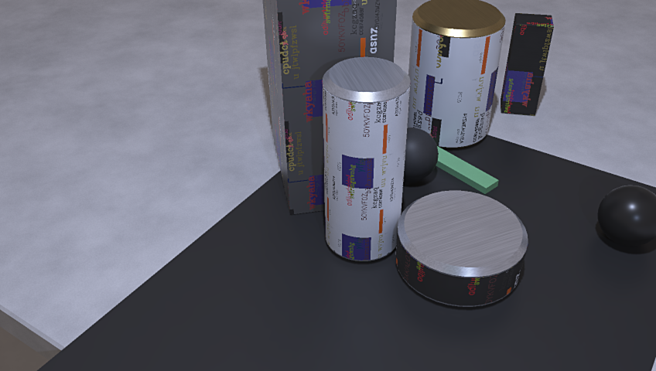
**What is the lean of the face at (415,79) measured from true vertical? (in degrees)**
Approximately 0 deg

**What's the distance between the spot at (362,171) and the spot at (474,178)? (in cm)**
Approximately 15.1 cm

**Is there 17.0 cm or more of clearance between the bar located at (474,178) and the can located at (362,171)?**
No

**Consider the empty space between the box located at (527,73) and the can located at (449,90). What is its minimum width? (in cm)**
Approximately 2.4 cm

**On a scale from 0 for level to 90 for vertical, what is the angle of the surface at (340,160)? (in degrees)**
Approximately 90 deg

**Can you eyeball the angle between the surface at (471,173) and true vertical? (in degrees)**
Approximately 90 deg

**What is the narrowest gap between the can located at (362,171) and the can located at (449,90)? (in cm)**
Approximately 10.5 cm

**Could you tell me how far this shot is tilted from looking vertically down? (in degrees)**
Approximately 53 deg

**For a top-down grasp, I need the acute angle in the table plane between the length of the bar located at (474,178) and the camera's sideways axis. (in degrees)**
Approximately 49 deg

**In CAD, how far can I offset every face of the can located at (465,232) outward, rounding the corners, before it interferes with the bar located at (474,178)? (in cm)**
Approximately 4.3 cm

